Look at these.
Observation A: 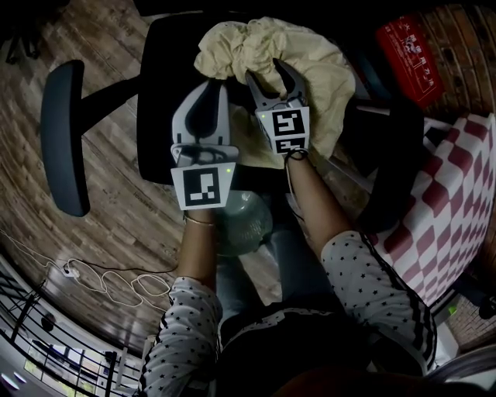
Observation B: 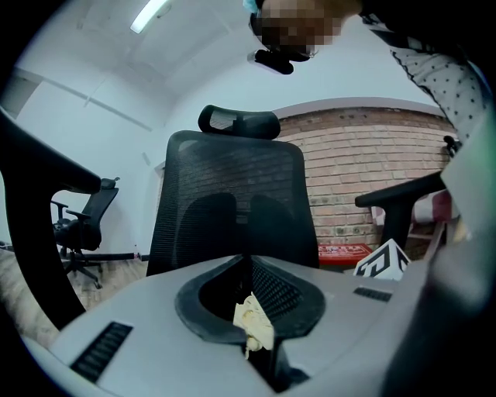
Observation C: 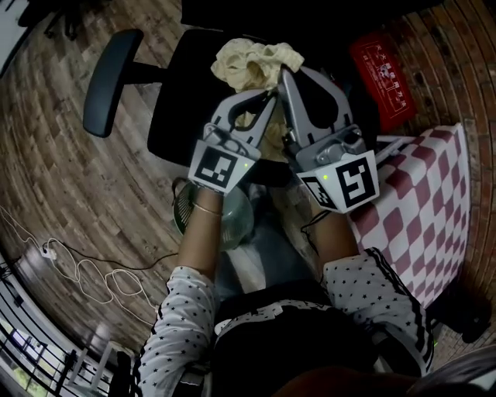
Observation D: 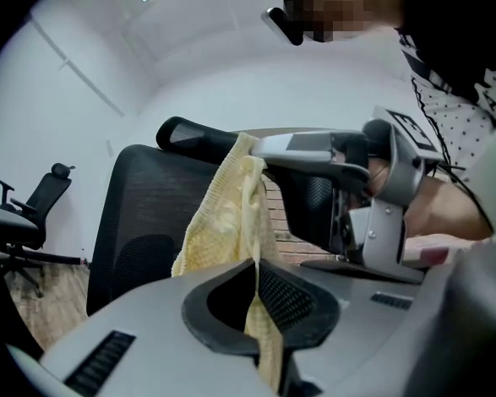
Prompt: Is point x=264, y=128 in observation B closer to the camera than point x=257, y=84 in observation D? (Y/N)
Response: Y

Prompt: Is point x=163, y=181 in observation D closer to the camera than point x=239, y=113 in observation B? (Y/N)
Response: Y

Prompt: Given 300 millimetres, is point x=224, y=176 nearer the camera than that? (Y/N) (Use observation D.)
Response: Y

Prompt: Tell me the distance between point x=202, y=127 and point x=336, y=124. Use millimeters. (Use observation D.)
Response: ~804 millimetres

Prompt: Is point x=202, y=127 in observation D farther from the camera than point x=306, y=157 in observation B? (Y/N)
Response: N

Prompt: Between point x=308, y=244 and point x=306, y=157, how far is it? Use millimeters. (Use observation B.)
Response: ~599 millimetres

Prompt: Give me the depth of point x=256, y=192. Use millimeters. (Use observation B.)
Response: ~342 millimetres

